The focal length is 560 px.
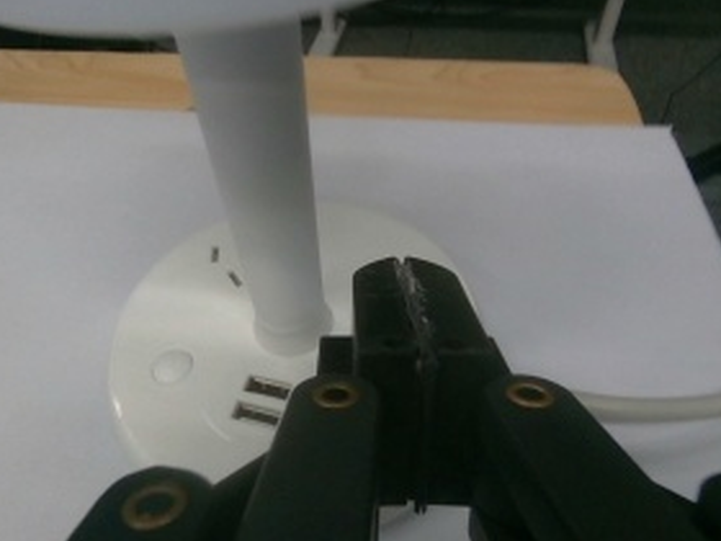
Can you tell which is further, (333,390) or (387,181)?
(387,181)

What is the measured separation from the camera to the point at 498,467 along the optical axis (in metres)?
0.069

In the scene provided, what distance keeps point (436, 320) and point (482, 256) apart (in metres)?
0.149

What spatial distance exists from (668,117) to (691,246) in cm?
142.2

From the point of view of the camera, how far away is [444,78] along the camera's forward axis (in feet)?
1.186

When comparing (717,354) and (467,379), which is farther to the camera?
(717,354)

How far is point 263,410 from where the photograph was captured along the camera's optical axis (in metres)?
0.155

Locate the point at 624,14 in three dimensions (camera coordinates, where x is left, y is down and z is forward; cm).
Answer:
(-83.9, -81.5, 180.4)

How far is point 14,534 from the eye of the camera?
0.161 m

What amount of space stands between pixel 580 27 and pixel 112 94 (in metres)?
1.727

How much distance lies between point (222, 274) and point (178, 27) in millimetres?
131

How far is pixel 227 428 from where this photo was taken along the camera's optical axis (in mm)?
152

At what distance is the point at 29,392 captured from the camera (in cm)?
19.2

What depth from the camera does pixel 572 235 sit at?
238mm

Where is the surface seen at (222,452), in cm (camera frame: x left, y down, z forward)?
(3.7, 4.9, 14.8)

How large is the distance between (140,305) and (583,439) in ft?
0.498

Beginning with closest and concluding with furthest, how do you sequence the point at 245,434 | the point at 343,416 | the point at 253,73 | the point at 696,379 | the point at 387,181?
the point at 343,416 → the point at 253,73 → the point at 245,434 → the point at 696,379 → the point at 387,181

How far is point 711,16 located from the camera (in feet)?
5.853

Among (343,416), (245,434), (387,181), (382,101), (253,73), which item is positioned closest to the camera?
(343,416)

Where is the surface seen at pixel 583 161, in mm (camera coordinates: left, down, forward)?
(-106, -52, 270)

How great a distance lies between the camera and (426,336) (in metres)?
0.084

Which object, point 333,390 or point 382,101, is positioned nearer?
point 333,390

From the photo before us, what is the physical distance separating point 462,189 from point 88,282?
16.7cm
